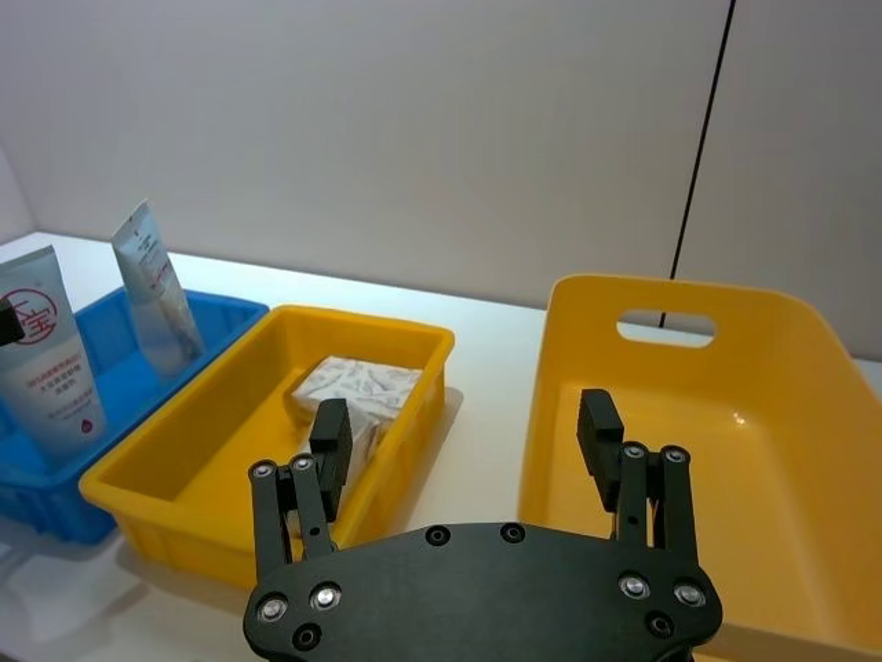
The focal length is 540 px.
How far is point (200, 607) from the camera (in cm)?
33.5
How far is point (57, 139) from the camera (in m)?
0.704
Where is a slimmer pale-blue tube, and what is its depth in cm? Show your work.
Location: (156, 290)
Edge pixels: (130, 302), (179, 282)
Apparent size = sqrt((179 - 130)^2 + (302 - 282)^2) = 53 px
True size ≈ 4.3 cm
Distance from the camera = focal length * true size / apparent size = 540 * 4.3 / 53 = 43.8 cm
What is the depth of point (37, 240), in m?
0.799
